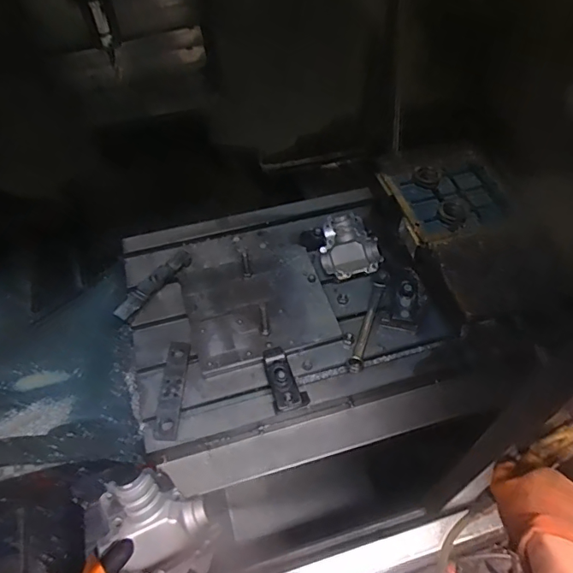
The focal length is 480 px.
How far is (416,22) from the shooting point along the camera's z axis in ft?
5.514

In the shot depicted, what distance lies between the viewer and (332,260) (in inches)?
43.20

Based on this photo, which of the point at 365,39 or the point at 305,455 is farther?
the point at 365,39

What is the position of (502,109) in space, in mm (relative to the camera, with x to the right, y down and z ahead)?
(771, -633, 1696)

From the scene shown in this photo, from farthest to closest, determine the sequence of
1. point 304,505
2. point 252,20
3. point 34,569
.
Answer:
point 252,20
point 34,569
point 304,505

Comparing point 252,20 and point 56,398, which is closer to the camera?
point 56,398

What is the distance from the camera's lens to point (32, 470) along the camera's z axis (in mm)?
1019

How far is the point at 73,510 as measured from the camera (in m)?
1.288

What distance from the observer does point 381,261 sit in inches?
43.16

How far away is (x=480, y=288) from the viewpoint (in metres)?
0.889

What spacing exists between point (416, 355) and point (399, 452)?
0.768 ft

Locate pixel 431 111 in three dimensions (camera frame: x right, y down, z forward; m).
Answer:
(0.561, -0.677, 1.840)

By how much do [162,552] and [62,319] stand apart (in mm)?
800

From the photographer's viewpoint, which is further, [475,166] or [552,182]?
[475,166]

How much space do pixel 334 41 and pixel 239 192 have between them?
0.656 m

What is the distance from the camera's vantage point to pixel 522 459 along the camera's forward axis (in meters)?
0.535

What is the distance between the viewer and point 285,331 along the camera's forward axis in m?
1.004

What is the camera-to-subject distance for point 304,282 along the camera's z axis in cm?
107.4

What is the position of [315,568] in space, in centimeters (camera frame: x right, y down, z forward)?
(4.8, 47.4, 80.0)

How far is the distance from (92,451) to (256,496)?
36.7 centimetres

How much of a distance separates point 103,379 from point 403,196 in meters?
0.796

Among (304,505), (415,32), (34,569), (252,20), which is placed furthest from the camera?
(415,32)

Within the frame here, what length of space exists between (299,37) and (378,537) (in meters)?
1.551
